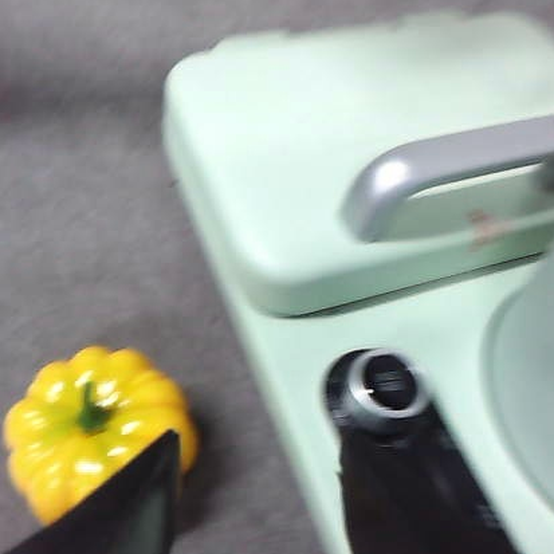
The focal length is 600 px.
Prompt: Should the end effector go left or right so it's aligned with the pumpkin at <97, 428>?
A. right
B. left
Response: B

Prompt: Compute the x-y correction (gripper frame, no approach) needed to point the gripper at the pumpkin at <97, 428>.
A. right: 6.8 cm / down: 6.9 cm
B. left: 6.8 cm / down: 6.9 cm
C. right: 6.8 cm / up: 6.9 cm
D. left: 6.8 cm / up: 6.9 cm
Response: B

